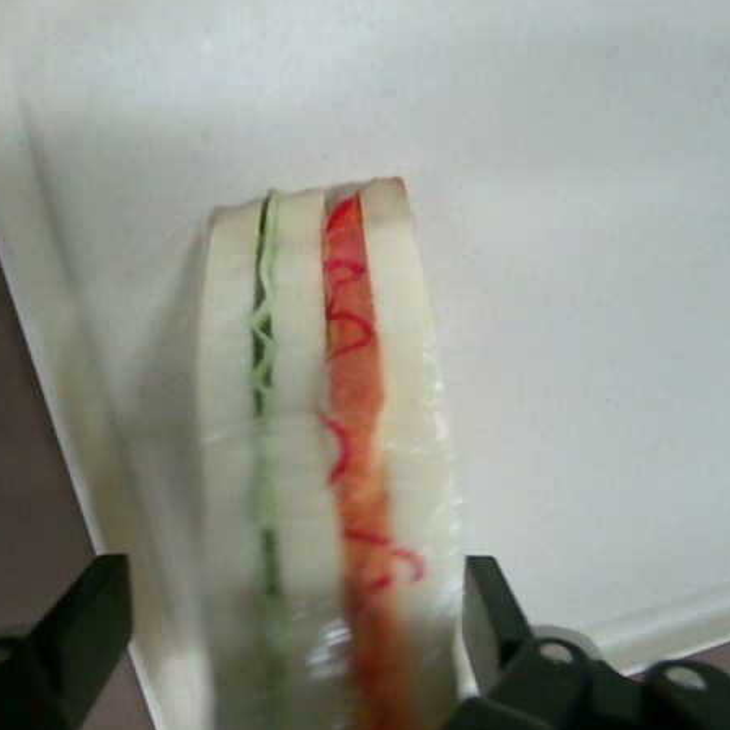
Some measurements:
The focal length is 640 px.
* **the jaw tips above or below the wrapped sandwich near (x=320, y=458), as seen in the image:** below
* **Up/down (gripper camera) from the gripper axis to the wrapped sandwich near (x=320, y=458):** up
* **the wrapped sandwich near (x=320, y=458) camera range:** 12 centimetres
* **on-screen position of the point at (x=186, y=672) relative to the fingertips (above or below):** below
